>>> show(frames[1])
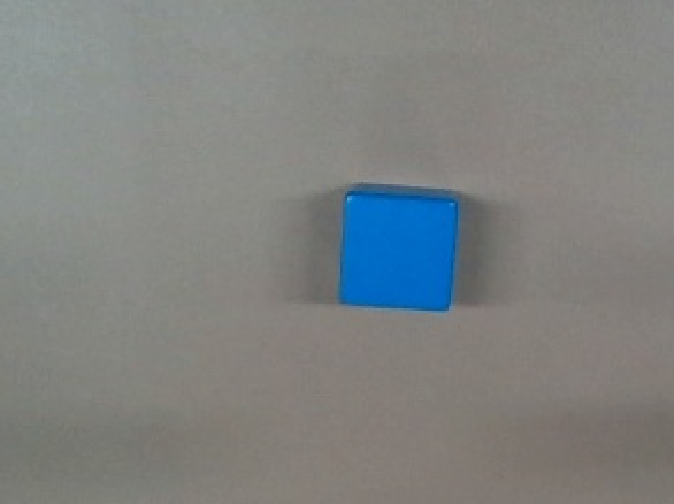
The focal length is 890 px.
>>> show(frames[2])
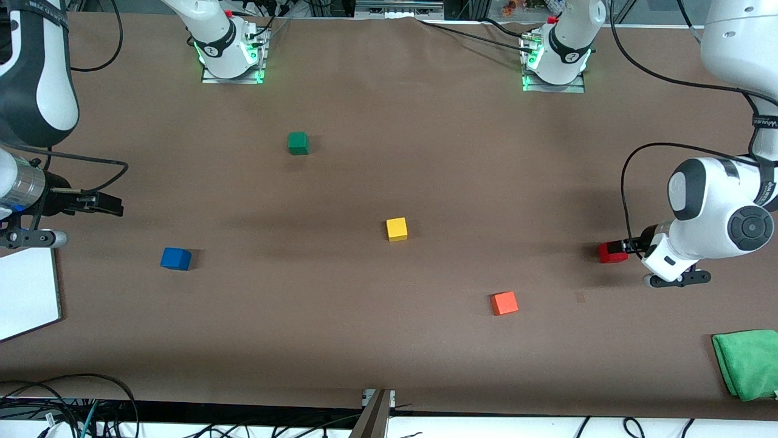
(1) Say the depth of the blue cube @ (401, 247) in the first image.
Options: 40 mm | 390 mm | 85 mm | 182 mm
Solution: 390 mm
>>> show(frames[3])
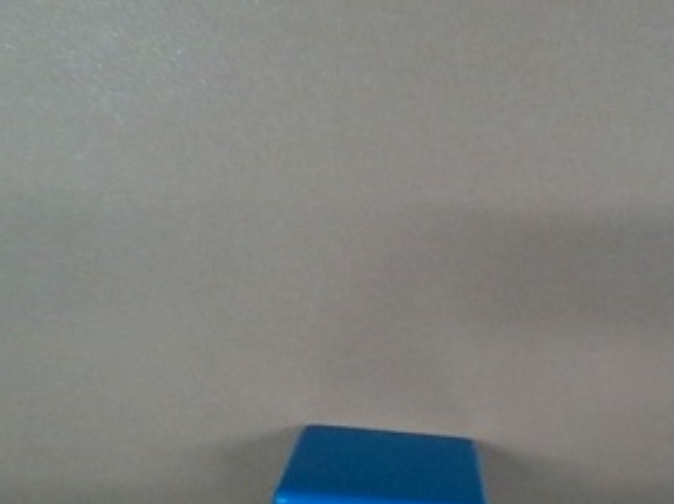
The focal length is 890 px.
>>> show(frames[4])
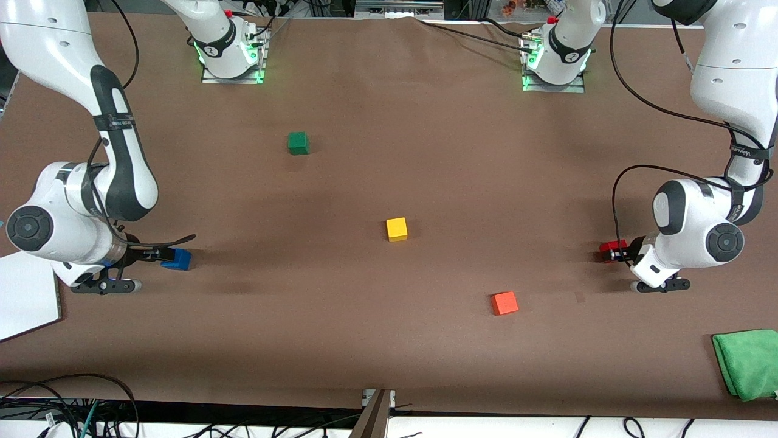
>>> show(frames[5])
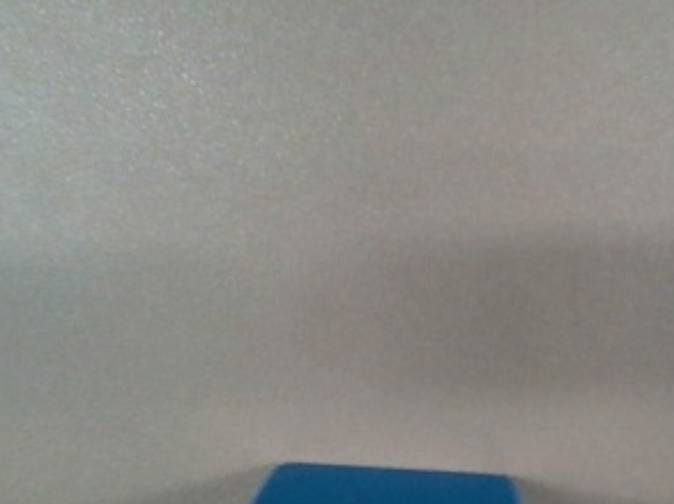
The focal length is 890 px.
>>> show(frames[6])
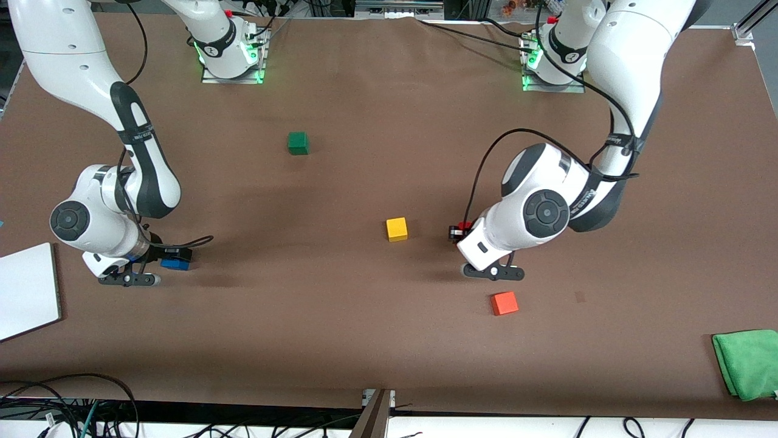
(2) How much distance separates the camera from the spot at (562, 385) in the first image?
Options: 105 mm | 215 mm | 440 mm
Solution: 440 mm
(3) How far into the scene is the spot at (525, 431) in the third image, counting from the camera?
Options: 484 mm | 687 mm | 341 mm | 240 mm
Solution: 240 mm
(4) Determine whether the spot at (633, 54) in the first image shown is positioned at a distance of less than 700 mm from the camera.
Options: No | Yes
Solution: Yes
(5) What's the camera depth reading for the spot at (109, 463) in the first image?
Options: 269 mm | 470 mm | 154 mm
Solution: 470 mm
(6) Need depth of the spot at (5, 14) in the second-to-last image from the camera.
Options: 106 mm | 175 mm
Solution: 175 mm
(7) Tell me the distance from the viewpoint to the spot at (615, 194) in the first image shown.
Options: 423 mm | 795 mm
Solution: 423 mm
